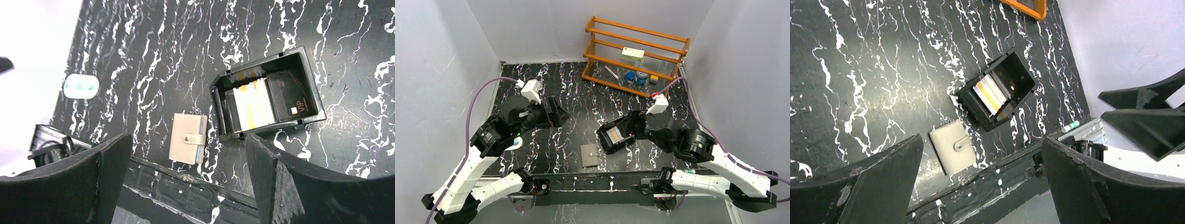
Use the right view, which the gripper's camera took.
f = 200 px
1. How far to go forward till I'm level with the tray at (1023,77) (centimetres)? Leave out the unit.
33
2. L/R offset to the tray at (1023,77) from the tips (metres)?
right by 0.11
